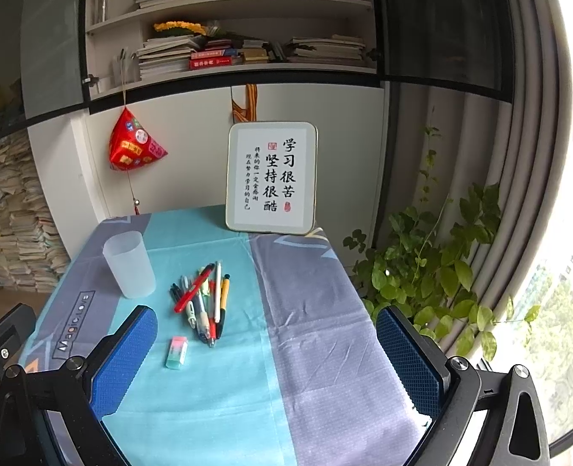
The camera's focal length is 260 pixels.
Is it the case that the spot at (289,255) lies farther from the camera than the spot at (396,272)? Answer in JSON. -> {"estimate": false}
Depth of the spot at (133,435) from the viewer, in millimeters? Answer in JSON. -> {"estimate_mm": 193}
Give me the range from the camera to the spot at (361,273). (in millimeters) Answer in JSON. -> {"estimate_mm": 756}
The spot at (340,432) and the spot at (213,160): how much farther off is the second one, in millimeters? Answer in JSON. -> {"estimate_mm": 592}
